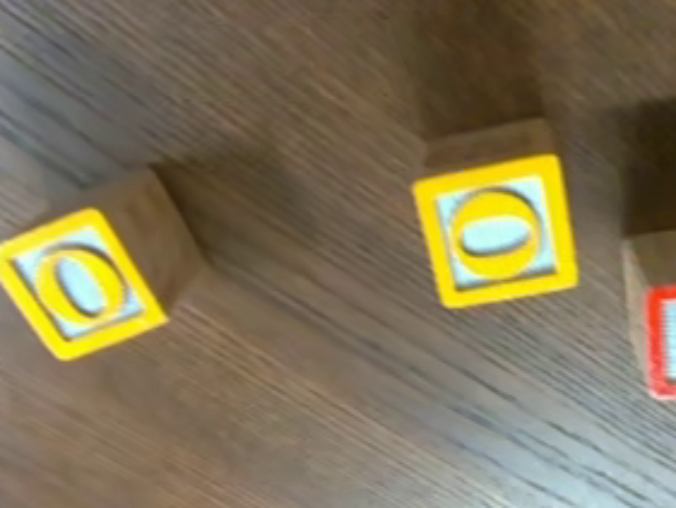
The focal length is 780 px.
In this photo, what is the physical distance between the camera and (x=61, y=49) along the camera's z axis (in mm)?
198

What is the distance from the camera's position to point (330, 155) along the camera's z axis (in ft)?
0.647

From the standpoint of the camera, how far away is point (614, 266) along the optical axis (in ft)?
0.640

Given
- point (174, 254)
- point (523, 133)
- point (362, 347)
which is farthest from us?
point (362, 347)

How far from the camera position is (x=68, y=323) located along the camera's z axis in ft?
0.609

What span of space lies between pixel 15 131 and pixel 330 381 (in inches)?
3.99

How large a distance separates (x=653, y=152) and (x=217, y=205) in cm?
11.0

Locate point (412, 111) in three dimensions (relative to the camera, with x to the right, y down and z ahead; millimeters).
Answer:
(18, -34, 188)

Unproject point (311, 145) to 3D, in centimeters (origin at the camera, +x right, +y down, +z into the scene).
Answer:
(-0.6, -2.6, 19.7)

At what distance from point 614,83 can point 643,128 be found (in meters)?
0.013

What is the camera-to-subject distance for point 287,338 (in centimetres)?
22.0

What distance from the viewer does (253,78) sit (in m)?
0.193

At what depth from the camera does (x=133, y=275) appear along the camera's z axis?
0.179m

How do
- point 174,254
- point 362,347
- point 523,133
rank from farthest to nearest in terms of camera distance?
1. point 362,347
2. point 174,254
3. point 523,133

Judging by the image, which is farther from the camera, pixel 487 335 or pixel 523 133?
pixel 487 335

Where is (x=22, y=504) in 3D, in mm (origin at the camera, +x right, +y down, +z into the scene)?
(-97, 79, 258)

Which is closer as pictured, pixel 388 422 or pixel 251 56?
pixel 251 56

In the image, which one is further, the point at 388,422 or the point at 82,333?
the point at 388,422

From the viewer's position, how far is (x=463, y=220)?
6.31 inches

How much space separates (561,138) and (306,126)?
0.062 m

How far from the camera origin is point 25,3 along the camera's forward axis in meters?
0.194

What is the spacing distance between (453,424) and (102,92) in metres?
0.126

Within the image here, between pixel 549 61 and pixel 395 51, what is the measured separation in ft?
0.117
